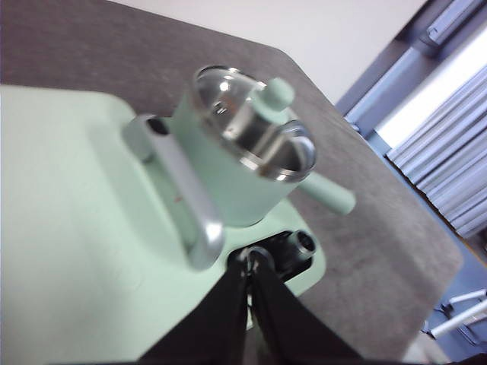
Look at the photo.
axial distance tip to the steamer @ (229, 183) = 19.9 cm
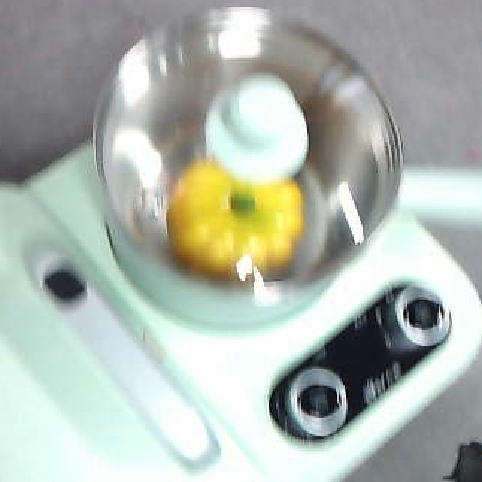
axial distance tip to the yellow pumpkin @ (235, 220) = 22.9 cm
